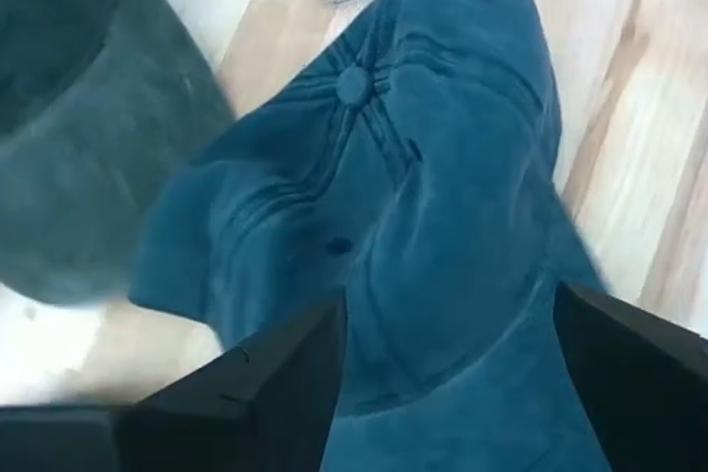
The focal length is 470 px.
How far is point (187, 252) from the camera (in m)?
0.197
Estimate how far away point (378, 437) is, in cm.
15.5
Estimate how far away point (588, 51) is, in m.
0.229
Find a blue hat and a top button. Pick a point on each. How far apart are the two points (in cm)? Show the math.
Blue hat: pixel (371, 188), depth ~ 20.0 cm
Top button: pixel (355, 81), depth ~ 20.0 cm
Offset in the image plane ~ 4.6 cm
Depth offset = 20.0 - 20.0 = 0.0 cm
Distance = sqrt(offset in the image plane**2 + depth offset**2) = sqrt(4.6**2 + 0.0**2) = 4.6 cm
